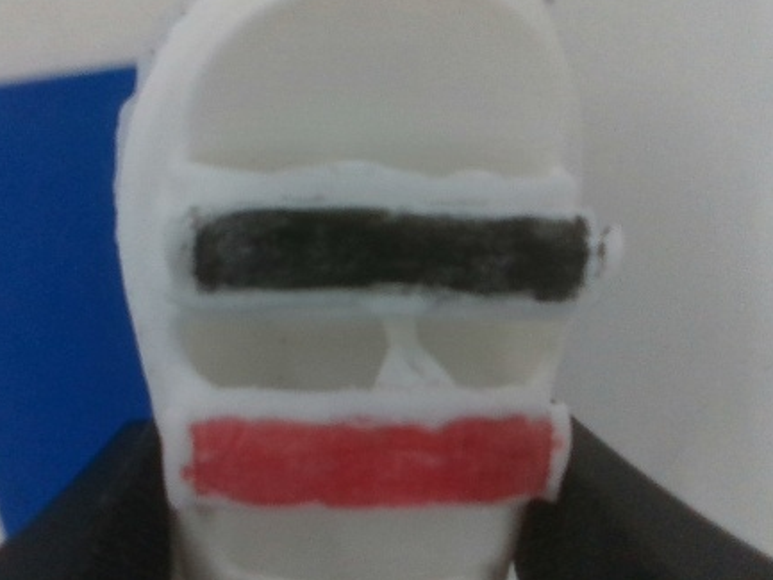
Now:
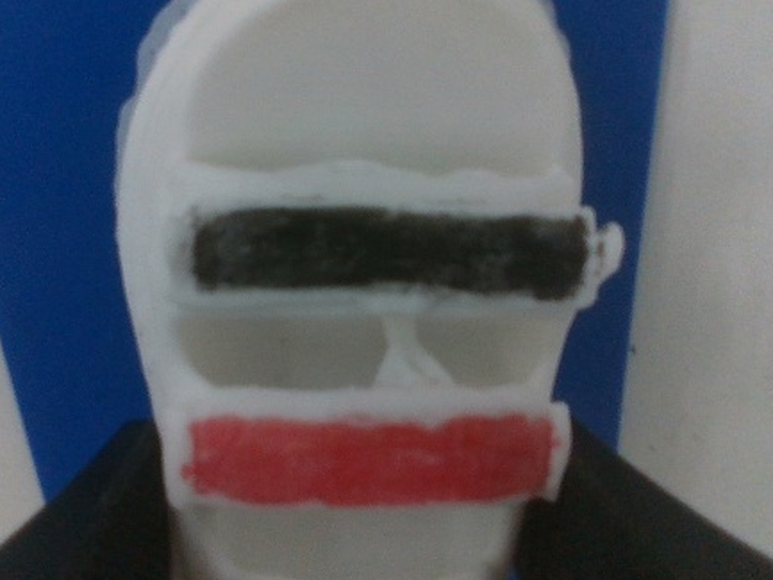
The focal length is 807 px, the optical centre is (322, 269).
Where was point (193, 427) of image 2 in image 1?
moved
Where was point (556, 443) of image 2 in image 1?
on the gripper
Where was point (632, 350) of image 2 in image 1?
hidden
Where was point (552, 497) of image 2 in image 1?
on the gripper
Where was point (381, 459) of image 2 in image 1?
moved
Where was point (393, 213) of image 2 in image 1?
moved
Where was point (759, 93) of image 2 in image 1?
hidden
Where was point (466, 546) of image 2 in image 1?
moved
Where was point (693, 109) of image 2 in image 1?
hidden
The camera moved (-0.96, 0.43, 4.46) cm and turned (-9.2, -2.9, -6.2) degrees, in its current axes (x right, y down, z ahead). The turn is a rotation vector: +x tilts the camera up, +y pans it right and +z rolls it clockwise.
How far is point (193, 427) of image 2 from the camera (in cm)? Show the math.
Match in image 1: it moved, so can't triangulate
Depth by eye ~ 8.3 cm
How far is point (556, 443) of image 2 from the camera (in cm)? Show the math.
Match in image 1: it moves with the camera, so can't triangulate
Depth by eye ~ 10.1 cm
